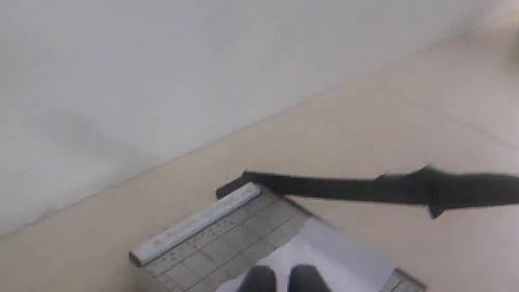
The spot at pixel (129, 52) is 6.5 inches above the table.
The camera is 15.8 inches above the table.
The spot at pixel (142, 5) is 8.3 inches above the table.
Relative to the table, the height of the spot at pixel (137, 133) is 2.5 inches.
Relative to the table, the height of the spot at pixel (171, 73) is 5.0 inches.
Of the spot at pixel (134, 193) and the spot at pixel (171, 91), the spot at pixel (171, 91) is higher.
